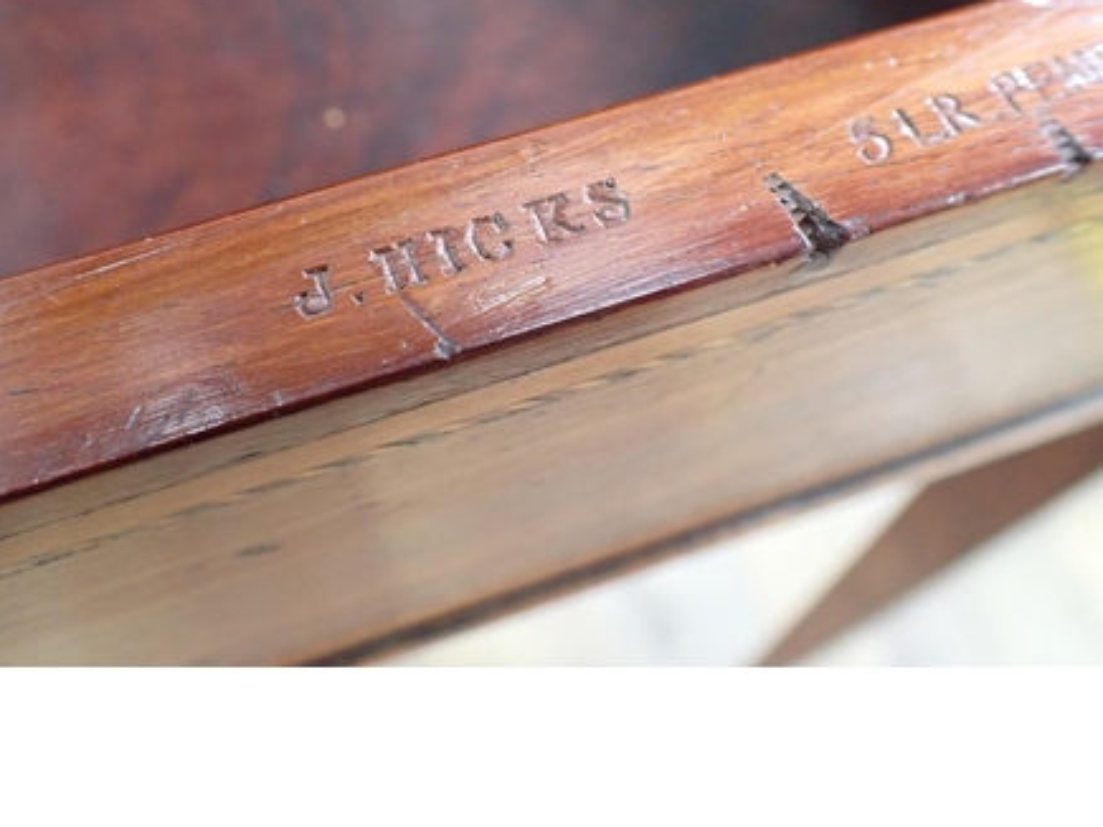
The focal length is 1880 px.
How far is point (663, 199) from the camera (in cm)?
13.7
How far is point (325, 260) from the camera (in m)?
0.134
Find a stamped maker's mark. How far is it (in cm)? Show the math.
Pixel: (467, 249)
Endpoints: (295, 308), (627, 199)
Size in pixels = √((627 - 295)² + (308 - 199)²) = 349 px
True size ≈ 2.5 cm
Distance from the camera = focal length · true size / size in pixels = 1880 · 2.5 / 349 = 13.5 cm
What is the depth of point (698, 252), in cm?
13.5
